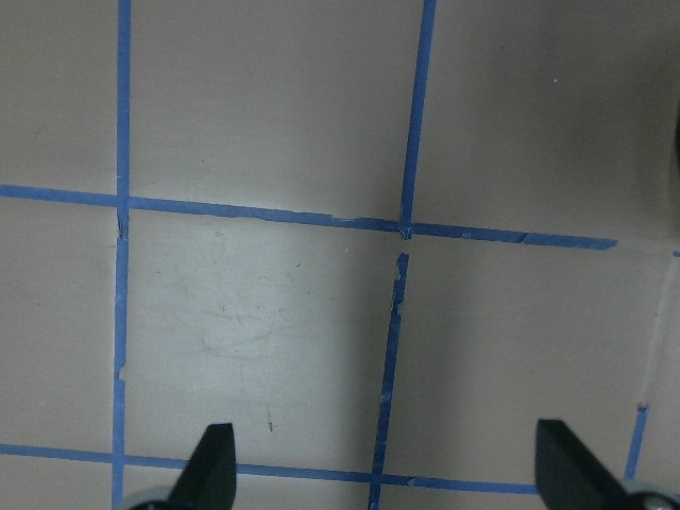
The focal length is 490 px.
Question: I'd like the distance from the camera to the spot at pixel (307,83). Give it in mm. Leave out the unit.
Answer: 402

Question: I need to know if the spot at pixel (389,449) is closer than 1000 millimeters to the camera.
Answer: yes

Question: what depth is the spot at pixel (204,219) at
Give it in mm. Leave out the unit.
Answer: 420

